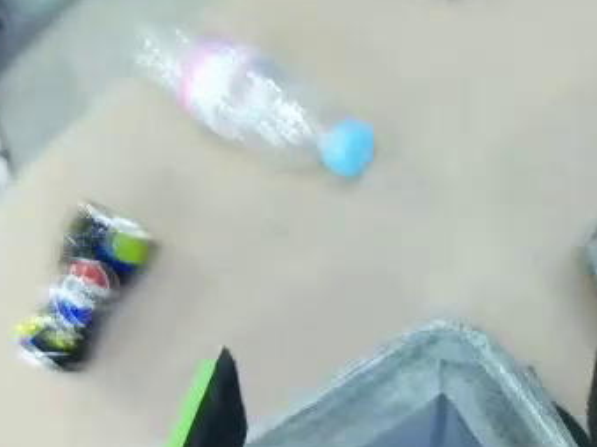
For a two-finger grasp, how wide is the blue cap at (347, 145)? Reply in plain English.
3.0cm, roughly.
Give me the width of the bottle at (235, 88), please. Reply in plain English.
Best guess: 5.4cm.
